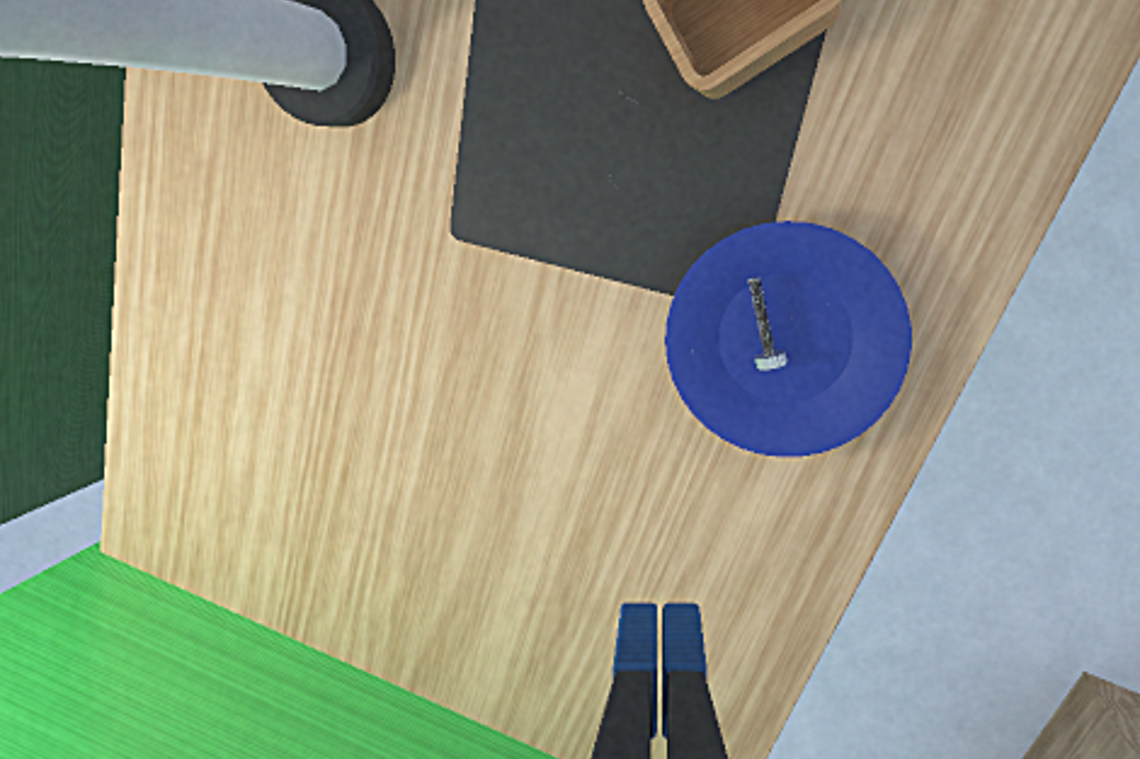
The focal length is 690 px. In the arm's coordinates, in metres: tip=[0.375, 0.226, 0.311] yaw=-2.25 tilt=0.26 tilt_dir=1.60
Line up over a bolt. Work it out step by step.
Bolt: pixel (765, 331)
Where the gripper would land: (754, 328)
Gap right in the image ≈ 0.007 m
Gap up in the image ≈ 0.002 m
Image right, in the arm's axes = (cos(yaw), sin(yaw)) = (cos(-2.25), sin(-2.25)) = (-0.628, -0.778)
Image up, in the arm's axes = (-sin(yaw), cos(yaw)) = (0.778, -0.628)
Move = gap right × image right + gap up × image up = 0.007 × (-0.628, -0.778) + 0.002 × (0.778, -0.628) = (-0.003, -0.007) m
Goal = tip + move = (0.375, 0.226) + (-0.003, -0.007) = (0.372, 0.219) m
Distance to move = √((-0.003)² + (-0.007)²) = 0.008 m
Lined up to begin with (within 0.02 m)? 0.008 < 0.02, so yes
